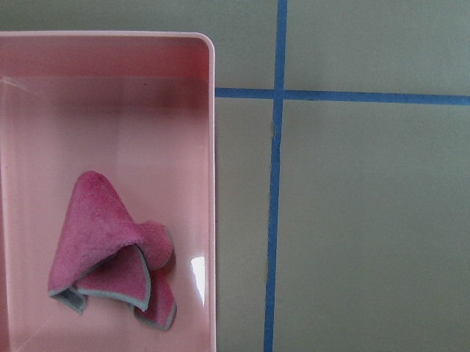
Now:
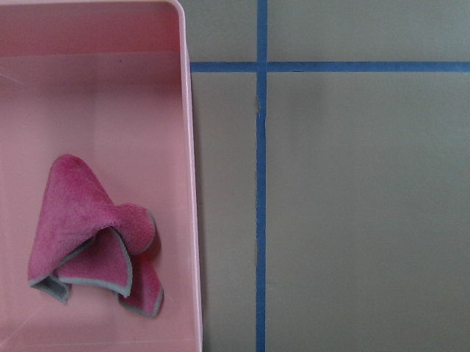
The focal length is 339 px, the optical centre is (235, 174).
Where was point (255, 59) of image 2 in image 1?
[272, 87]
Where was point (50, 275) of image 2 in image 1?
[70, 286]
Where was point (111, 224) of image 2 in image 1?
[136, 242]
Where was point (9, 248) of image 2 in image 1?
[28, 258]
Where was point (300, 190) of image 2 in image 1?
[311, 212]
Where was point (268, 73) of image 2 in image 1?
[284, 100]
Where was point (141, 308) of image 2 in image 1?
[154, 321]
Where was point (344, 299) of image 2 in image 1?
[350, 318]
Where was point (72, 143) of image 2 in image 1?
[95, 160]
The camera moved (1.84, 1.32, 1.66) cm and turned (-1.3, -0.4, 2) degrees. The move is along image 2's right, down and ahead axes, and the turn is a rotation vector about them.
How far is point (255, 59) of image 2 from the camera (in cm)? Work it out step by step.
Same point in image 1: (272, 87)
Lens distortion: small
Corrected for the turn = (272, 87) rotated by (1.3, 0.4, -2) degrees = (271, 77)
Parallax in y = 77 - 59 = 18 px
Pixels from centre = 77 - 174 = -97 px
Depth = (focal length × move down - pixels from centre × move ahead) / parallax = (339 × 1.32 - (-97) × 1.66) / 18 = (447.48 - (-161.02)) / 18 = 608.5 / 18 = 33.8 cm
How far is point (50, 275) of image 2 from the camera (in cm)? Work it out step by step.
Same point in image 1: (70, 286)
Lens distortion: small
Corrected for the turn = (70, 286) rotated by (1.3, 0.4, -2) degrees = (78, 283)
Parallax in x = 78 - 50 = 28 px
Pixels from centre = 78 - 235 = -157 px
Depth = (focal length × move right - pixels from centre × move ahead) / parallax = (339 × 1.84 - (-157) × 1.66) / 28 = (623.76 - (-260.62)) / 28 = 884.38 / 28 = 31.6 cm
